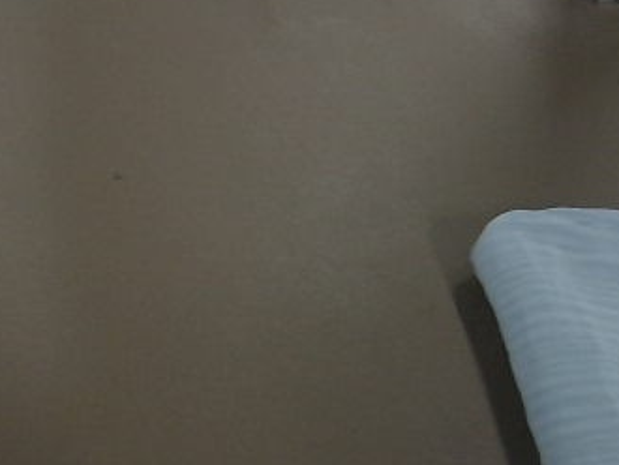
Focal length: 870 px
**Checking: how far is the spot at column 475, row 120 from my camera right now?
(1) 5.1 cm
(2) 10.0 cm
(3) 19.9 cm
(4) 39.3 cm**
(4) 39.3 cm

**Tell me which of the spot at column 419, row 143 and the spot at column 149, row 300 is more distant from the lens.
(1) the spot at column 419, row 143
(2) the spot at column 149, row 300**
(1) the spot at column 419, row 143

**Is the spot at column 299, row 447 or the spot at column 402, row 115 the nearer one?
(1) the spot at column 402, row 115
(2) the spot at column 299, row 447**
(2) the spot at column 299, row 447

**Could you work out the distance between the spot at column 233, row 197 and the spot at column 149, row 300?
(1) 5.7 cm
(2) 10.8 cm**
(1) 5.7 cm

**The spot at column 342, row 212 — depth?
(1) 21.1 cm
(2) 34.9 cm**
(2) 34.9 cm

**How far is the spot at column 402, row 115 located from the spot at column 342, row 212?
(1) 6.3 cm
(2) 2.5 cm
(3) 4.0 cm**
(1) 6.3 cm

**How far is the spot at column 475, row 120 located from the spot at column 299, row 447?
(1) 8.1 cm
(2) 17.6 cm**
(2) 17.6 cm

